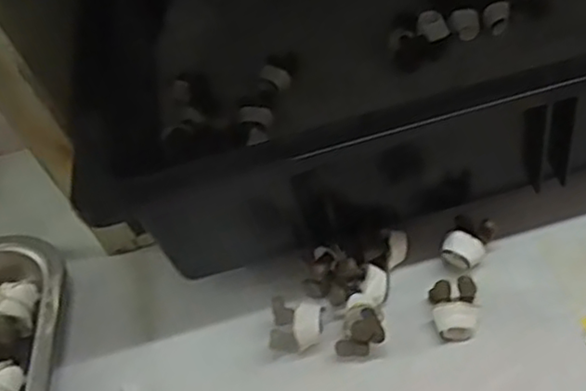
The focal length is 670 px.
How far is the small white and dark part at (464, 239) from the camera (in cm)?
36.4
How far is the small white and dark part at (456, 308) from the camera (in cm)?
34.1
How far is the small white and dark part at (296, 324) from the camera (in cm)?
34.1
